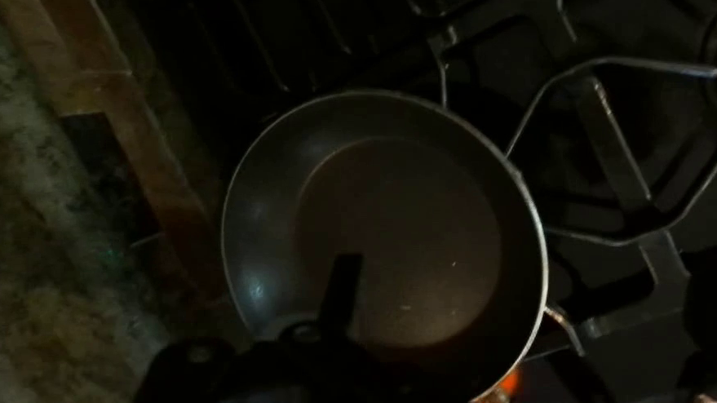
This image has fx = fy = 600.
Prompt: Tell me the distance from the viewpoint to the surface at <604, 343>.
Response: 401 millimeters.

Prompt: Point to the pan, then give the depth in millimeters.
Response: <398, 228>, 383 millimeters

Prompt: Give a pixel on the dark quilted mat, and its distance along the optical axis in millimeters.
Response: Not found.

